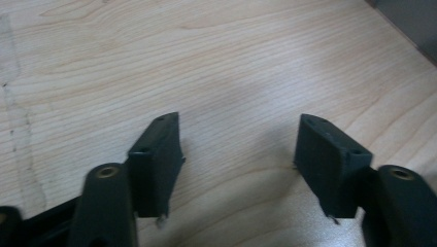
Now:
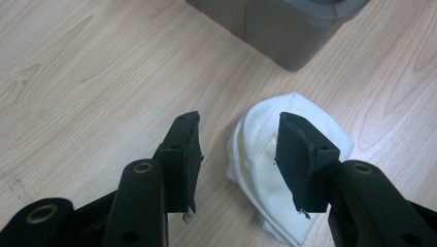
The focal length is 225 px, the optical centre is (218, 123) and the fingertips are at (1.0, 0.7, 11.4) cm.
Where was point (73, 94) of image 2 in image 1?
[163, 38]
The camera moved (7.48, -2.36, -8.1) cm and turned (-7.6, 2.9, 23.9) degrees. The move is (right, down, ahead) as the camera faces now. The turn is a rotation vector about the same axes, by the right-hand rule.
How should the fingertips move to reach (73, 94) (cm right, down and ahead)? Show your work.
Match in image 1: (163, 38)
Lens distortion: small
With the camera's turn undone = (163, 38) rotated by (7.6, -2.9, -23.9) degrees = (109, 36)
Parallax in y = 36 - 94 = -58 px
Pixels from centre = 36 - 123 = -87 px
Depth = (focal length * move down - pixels from centre * move ahead) / parallax = (225 * (-2.36) - (-87) * (-8.1)) / (-58) = (-531 - 704.7) / (-58) = -1235.7 / (-58) = 21.3 cm
Right of the camera ~ -13.9 cm
Down from the camera ~ -2.9 cm
Offset = (right, down, depth) - fingertips = (-13.9, -2.9, 21.3) - (1.0, 0.7, 11.4) = (-14.9, -3.6, 9.9) cm
Would closing now pinch that exact spot? no
